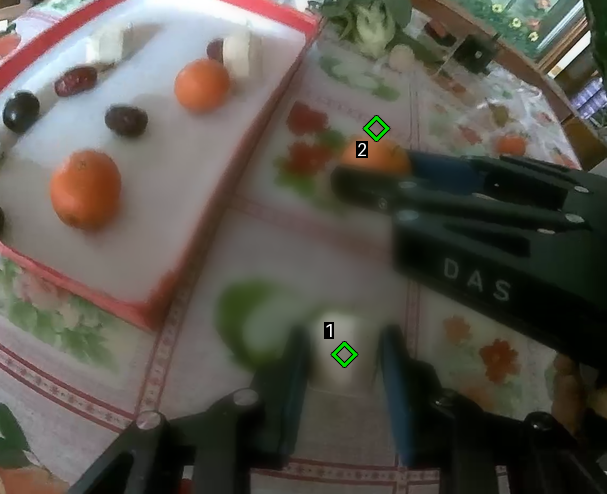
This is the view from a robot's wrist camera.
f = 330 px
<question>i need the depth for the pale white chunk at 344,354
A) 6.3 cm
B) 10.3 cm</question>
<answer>B) 10.3 cm</answer>
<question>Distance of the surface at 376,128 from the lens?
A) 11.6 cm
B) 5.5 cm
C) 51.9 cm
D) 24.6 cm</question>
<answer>D) 24.6 cm</answer>
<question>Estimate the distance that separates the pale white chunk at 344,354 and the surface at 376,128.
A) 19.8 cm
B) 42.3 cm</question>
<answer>A) 19.8 cm</answer>
